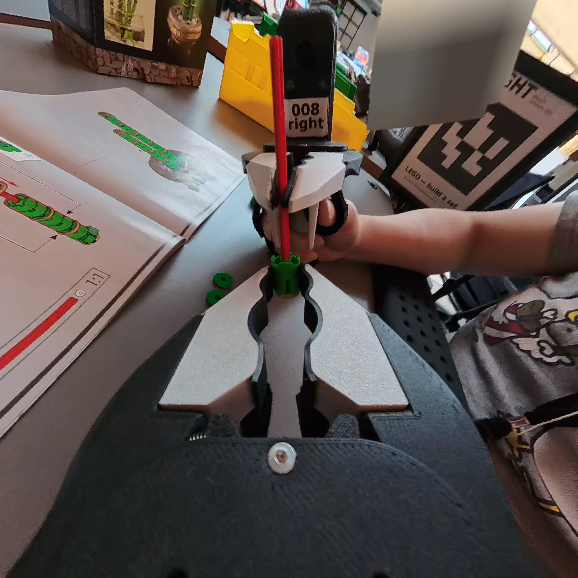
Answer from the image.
### Which one is more distant from the lens: the open instruction booklet located at (109,187) or the yellow bin located at (250,81)? Reply in plain English.
The yellow bin is more distant.

### The thin red axle located at (279,131) closer than the spot at pixel (576,228)? (Y/N)
Y

### Between the spot at pixel (119,258) and the spot at pixel (460,344), which is at greater depth? Reply in plain English.
The spot at pixel (460,344) is the more distant one.

### Between the spot at pixel (404,494) and the spot at pixel (533,358), which is at greater depth? Reply in plain English.
I'd go with the spot at pixel (533,358).

### The spot at pixel (187,334) is how far from the camera (m)? Reply in plain English.
Around 0.086 m.

### What depth would a depth sensor at the camera report for the spot at pixel (271,191) (m)? Reply in plain English.
Looks like 0.115 m.

